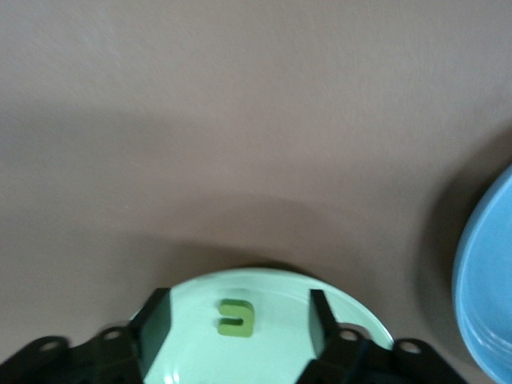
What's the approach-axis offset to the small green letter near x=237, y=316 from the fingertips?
3.8 cm or so.

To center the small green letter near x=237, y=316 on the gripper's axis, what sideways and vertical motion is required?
Shift 0.4 cm to the left and 2.1 cm down.

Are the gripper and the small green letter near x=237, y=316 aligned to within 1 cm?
No

